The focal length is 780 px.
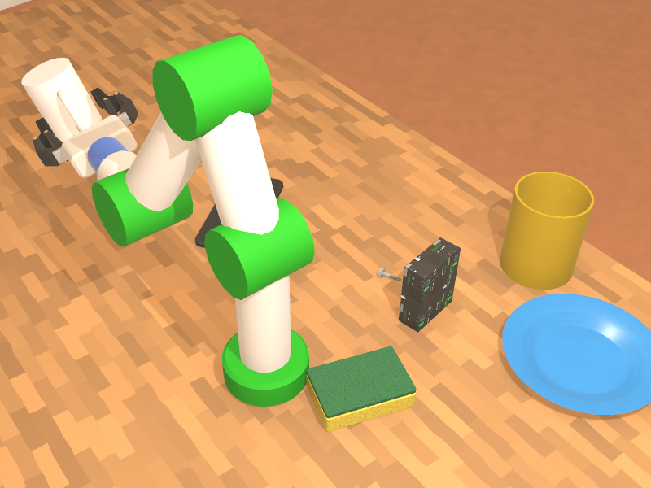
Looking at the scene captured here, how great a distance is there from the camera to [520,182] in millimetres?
925

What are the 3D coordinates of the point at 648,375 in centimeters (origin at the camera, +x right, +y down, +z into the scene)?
(34.4, 14.0, 82.7)

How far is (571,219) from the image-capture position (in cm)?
87.3

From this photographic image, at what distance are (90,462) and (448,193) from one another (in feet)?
1.951

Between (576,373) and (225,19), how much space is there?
1004mm

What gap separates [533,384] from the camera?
31.93 inches

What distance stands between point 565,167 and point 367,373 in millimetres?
1757

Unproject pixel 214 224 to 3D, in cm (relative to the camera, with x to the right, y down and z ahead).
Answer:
(-14.6, -2.5, 101.7)

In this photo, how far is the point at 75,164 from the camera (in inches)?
34.28

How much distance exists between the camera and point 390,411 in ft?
2.612

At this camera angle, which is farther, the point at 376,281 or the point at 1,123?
the point at 1,123

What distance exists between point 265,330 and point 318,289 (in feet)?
0.632

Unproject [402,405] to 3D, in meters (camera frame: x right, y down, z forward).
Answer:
(0.079, 0.166, 0.797)

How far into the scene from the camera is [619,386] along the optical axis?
824 mm

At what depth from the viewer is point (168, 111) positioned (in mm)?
661

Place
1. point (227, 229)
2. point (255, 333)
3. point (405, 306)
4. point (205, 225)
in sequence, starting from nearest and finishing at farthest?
point (227, 229) → point (255, 333) → point (405, 306) → point (205, 225)

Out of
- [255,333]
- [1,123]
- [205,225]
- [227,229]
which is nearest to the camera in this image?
[227,229]

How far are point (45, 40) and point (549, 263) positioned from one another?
102.0 cm

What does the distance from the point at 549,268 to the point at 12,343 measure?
623 mm

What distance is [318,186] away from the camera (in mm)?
1098

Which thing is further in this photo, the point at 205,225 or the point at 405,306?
the point at 205,225

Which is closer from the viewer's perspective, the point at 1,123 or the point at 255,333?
the point at 255,333

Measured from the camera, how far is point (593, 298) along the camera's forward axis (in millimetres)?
907
